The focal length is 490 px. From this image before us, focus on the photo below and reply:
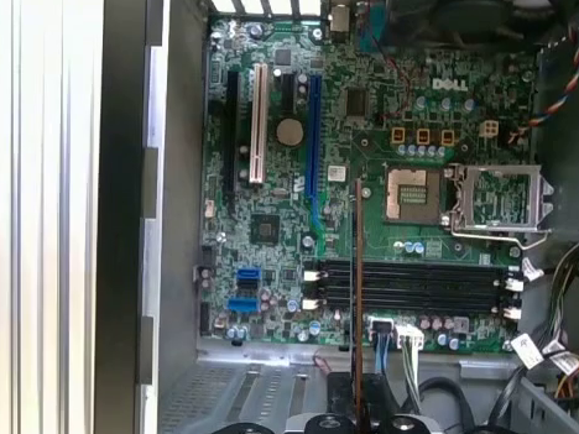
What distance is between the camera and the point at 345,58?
1.204 ft

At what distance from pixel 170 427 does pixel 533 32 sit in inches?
11.98

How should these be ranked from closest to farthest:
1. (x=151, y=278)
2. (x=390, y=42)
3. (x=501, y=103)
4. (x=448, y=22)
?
(x=151, y=278), (x=448, y=22), (x=390, y=42), (x=501, y=103)

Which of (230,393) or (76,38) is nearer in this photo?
(230,393)

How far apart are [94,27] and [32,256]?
0.19m

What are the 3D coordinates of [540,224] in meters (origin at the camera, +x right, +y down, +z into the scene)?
(0.178, 0.005, 0.335)

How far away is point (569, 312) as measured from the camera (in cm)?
36.5

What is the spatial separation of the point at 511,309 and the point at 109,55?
0.994 ft

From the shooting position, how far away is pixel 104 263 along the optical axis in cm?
22.4

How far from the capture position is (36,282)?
403mm

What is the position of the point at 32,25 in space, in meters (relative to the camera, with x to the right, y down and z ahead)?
(-0.200, -0.149, 0.398)

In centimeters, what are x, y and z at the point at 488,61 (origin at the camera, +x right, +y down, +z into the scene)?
(14.8, -11.6, 35.9)

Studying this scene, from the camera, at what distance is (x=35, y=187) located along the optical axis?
0.40 meters

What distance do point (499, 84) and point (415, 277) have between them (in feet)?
0.52

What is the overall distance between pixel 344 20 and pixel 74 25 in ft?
0.69

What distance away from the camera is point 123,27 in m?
0.22

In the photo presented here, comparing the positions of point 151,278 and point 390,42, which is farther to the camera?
point 390,42

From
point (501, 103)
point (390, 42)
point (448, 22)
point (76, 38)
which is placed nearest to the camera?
point (448, 22)

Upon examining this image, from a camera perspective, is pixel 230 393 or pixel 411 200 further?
pixel 411 200

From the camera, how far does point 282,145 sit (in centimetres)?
37.0

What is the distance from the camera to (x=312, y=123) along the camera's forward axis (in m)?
0.36

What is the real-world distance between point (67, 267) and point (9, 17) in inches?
7.89

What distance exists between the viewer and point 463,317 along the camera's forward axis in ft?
1.18
